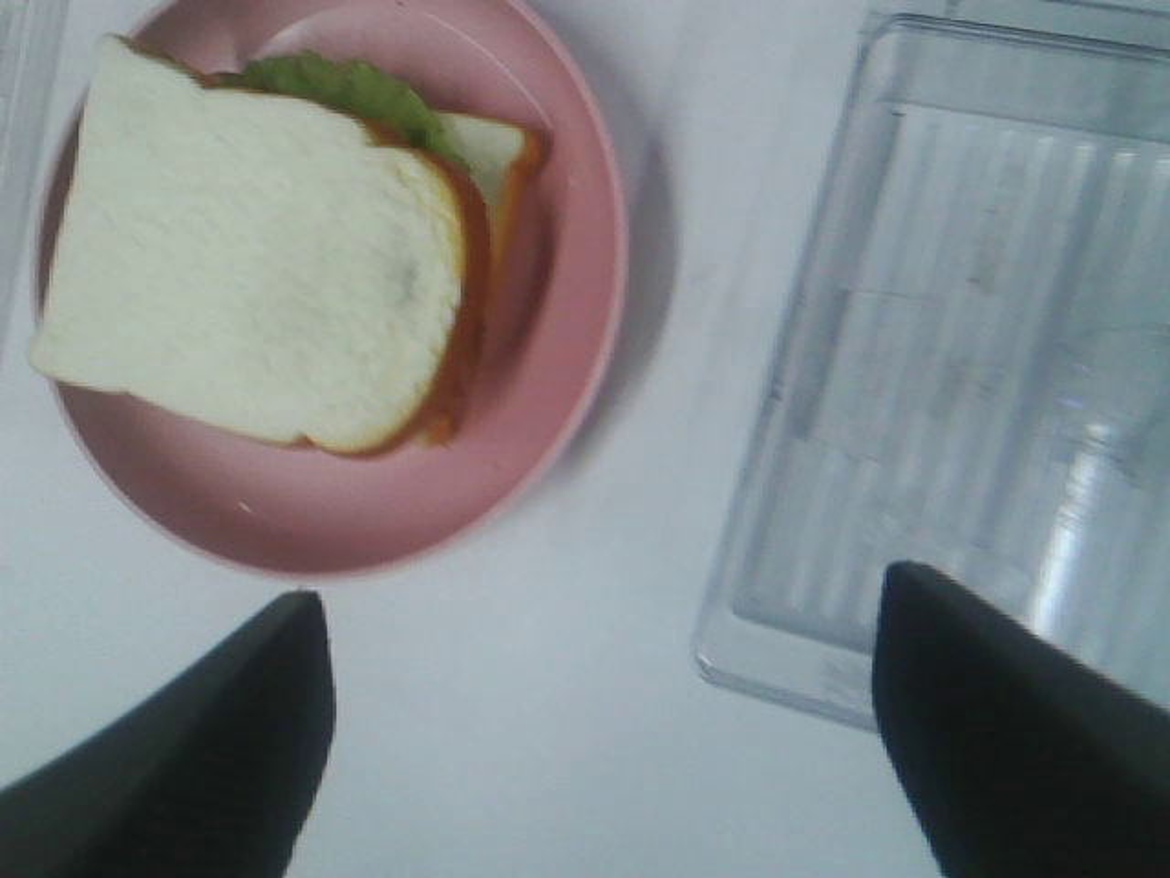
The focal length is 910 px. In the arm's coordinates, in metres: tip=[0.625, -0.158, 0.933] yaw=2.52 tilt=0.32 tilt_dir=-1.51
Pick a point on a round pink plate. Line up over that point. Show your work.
Round pink plate: at (286, 511)
Spot straight below the gripper: (686, 436)
Offset right in the picture: about -0.138 m
Offset up in the picture: about -0.030 m
Picture right, in the arm's axes = (cos(yaw), sin(yaw)) = (cos(2.52), sin(2.52)) = (-0.813, 0.582)
Picture up, in the arm's axes = (-sin(yaw), cos(yaw)) = (-0.582, -0.813)
Move = offset right * picture right + offset up * picture up = -0.138 * (-0.813, 0.582) + (-0.030) * (-0.582, -0.813) = (0.130, -0.056) m
New position = tip + move = (0.625, -0.158) + (0.130, -0.056) = (0.755, -0.214) m
Distance to move = sqrt(0.130^2 + (-0.056)^2) = 0.142 m
Lined up already (within 0.02 m)? 0.142 >= 0.02, so no
